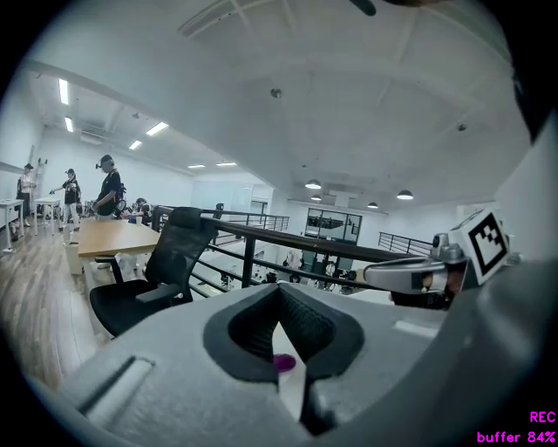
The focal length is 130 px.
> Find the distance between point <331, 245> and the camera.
Approximately 0.73 metres.
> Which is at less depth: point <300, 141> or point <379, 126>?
That's point <379, 126>.
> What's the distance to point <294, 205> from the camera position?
Looks like 8.14 metres.
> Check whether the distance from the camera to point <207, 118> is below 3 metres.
yes
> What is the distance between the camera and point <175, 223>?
I'd say 0.92 metres.
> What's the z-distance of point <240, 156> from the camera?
I'd say 2.92 metres.
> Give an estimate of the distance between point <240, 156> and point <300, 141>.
I get 2.02 metres.
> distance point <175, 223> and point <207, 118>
Somewhere around 1.94 metres.
